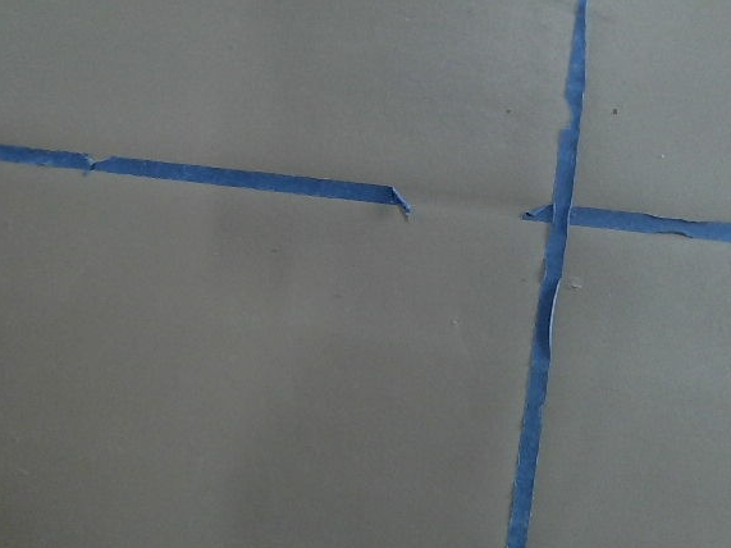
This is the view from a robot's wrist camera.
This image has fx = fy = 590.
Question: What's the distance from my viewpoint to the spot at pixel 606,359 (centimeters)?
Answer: 30.6 cm

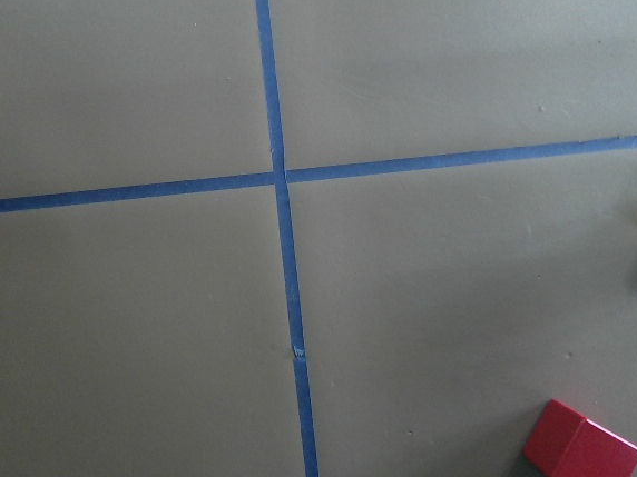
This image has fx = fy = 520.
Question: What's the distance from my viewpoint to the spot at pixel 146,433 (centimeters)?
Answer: 38.3 cm

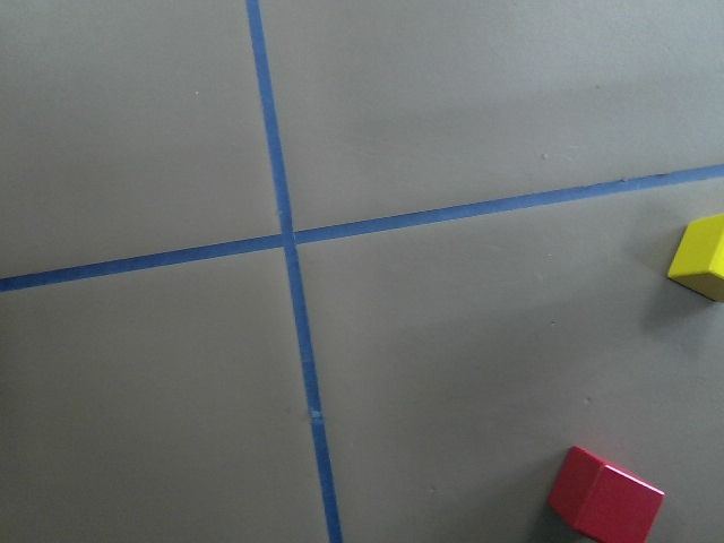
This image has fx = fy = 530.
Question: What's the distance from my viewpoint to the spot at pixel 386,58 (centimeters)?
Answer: 41.0 cm

